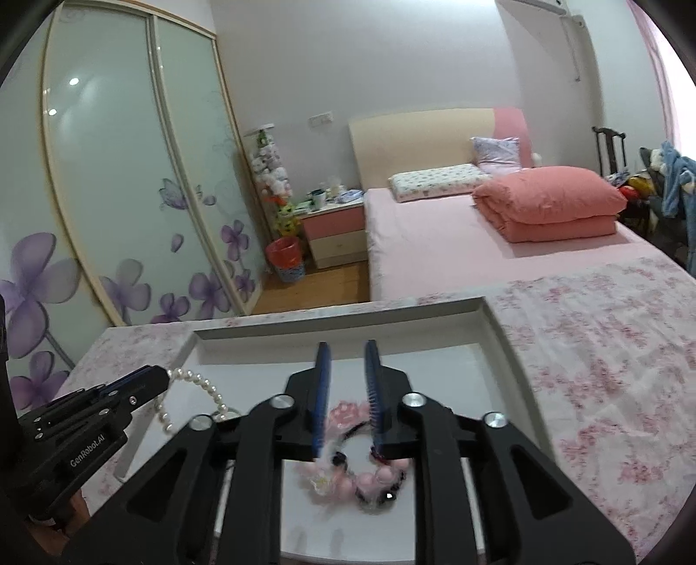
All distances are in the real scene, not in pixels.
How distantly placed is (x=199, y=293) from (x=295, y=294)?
696 mm

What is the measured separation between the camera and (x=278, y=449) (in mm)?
63

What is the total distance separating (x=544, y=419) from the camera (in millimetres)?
116

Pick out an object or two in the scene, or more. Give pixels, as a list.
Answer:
- pink bead bracelet (348, 413)

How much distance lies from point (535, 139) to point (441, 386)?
2.54 metres

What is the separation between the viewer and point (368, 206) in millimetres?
1697

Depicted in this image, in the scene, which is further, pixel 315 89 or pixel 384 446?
pixel 315 89

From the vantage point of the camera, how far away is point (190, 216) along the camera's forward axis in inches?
51.18

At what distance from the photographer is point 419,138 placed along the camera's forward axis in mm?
1781

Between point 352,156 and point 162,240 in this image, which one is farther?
point 352,156

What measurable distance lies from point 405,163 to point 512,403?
2.02 m

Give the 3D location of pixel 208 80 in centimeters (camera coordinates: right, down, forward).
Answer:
(-105.3, -152.7, 138.8)

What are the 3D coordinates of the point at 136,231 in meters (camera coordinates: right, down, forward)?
(-0.940, -0.225, 0.903)

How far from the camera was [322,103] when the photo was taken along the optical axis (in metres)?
1.74

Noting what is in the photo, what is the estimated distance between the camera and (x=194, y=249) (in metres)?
1.32

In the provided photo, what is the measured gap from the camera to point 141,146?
89.5 centimetres

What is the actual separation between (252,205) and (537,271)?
2011 millimetres

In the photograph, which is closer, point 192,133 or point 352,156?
point 192,133
